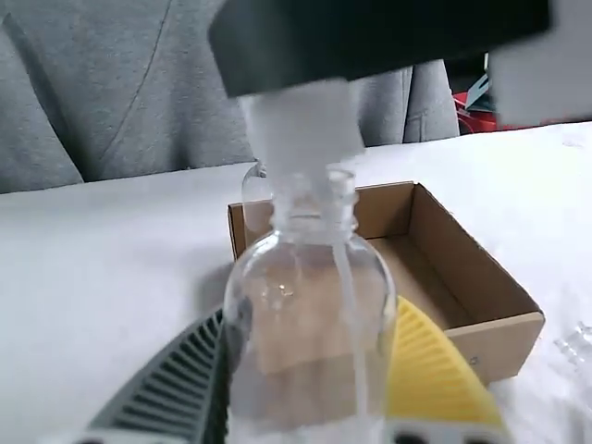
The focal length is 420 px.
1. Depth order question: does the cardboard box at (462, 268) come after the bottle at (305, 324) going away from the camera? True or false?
true
